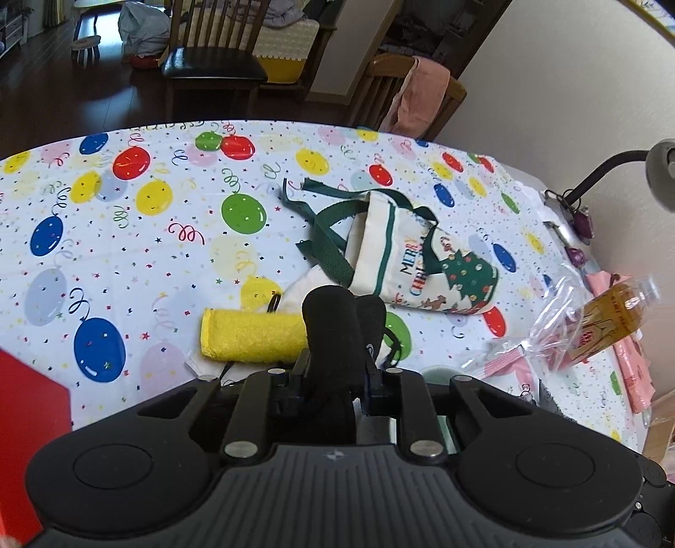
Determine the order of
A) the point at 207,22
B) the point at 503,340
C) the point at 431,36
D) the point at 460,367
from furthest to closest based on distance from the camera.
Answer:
1. the point at 431,36
2. the point at 207,22
3. the point at 503,340
4. the point at 460,367

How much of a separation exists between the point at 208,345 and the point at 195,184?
0.17 metres

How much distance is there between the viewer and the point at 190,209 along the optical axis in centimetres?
26.7

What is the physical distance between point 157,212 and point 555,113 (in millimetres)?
992

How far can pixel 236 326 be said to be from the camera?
0.21 metres

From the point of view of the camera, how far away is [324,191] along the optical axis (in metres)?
0.34

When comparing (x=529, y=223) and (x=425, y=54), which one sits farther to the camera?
(x=425, y=54)

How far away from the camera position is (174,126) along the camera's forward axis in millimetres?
314

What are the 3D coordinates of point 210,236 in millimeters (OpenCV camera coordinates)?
(-109, -39, 261)

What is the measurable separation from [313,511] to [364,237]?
24.9cm

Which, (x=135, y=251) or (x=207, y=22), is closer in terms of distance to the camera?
(x=135, y=251)

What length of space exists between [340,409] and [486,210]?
461 millimetres

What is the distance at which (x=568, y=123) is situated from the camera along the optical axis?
62.9cm

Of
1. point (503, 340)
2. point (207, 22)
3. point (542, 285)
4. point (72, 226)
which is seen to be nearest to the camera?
point (72, 226)

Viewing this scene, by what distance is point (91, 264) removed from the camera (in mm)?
205

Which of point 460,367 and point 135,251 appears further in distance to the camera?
point 460,367

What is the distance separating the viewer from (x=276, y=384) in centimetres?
9.7

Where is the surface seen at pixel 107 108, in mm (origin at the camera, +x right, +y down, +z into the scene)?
(-1271, -970, 1229)

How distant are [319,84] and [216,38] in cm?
80.6

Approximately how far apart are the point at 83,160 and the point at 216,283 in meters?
0.22

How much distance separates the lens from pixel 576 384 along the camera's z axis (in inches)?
13.62

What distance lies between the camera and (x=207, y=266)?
0.810 ft

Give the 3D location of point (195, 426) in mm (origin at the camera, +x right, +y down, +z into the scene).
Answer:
(-34, 35, 65)
